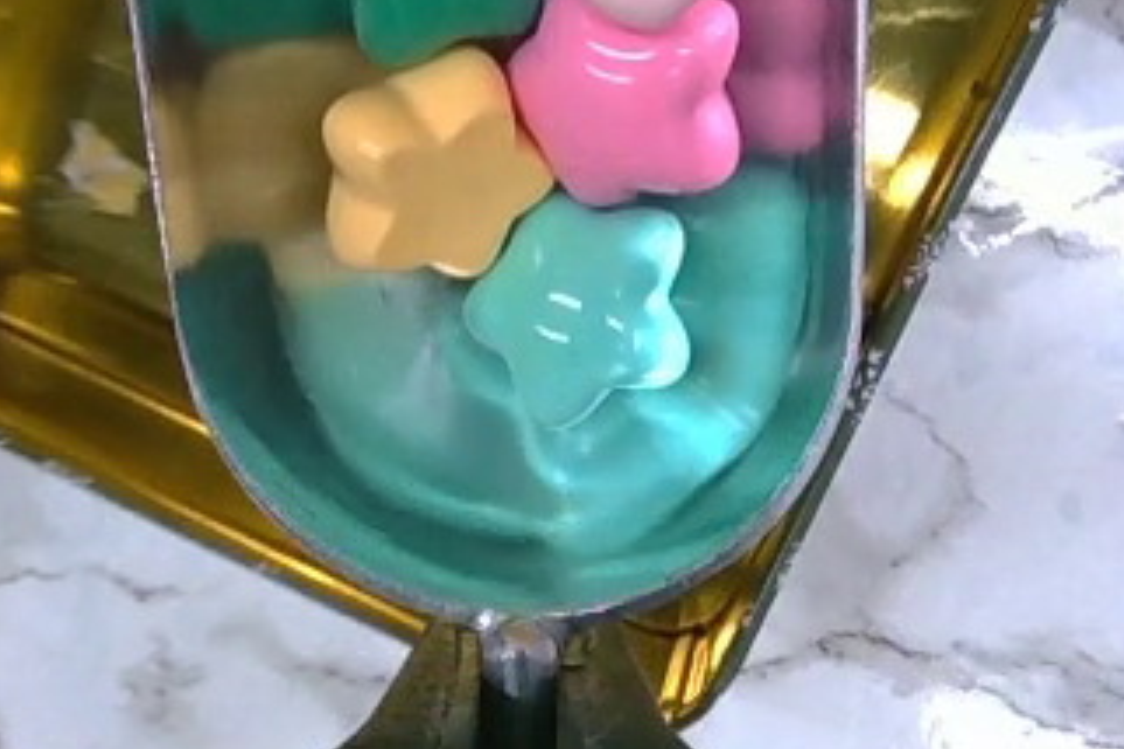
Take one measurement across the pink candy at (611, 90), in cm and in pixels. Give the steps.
Actual size ≈ 1.8 cm
Edge pixels: (513, 93), (723, 87)
Apparent size = √((723 − 513)² + (93 − 87)²) = 210 px
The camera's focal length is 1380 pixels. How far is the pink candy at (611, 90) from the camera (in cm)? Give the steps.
Depth = focal length × actual size / apparent size = 1380 × 1.8 / 210 = 11.8 cm
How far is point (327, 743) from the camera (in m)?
0.251
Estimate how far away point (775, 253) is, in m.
0.118
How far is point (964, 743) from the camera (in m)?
0.234
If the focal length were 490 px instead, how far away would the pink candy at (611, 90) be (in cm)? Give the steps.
Depth = focal length × actual size / apparent size = 490 × 1.8 / 210 = 4.2 cm
